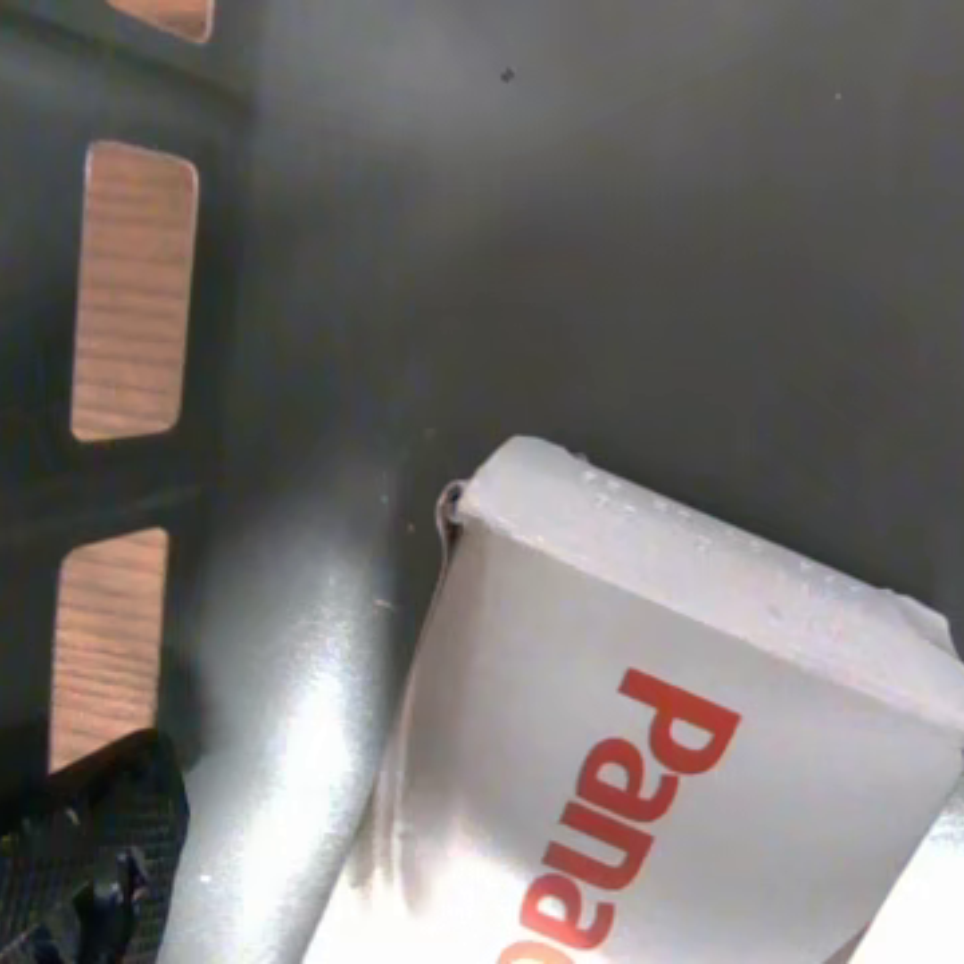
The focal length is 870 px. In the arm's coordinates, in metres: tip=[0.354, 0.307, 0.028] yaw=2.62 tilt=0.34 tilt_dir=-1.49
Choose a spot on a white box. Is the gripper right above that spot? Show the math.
White box: at (630, 625)
Spot straight below the gripper: (582, 790)
Offset right in the picture ≈ 0.008 m
Offset up in the picture ≈ 0.025 m
Picture right, in the arm's axes = (cos(yaw), sin(yaw)) = (cos(2.62), sin(2.62)) = (-0.867, 0.498)
Picture up, in the arm's axes = (-sin(yaw), cos(yaw)) = (-0.498, -0.867)
Move = offset right · picture right + offset up · picture up = 0.008 · (-0.867, 0.498) + 0.025 · (-0.498, -0.867) = (-0.019, -0.018) m
Target = tip + move = (0.354, 0.307) + (-0.019, -0.018) = (0.335, 0.289) m
Distance to move = √((-0.019)² + (-0.018)²) = 0.026 m
Lined up (within 0.02 m)? 0.026 ≥ 0.02, so no
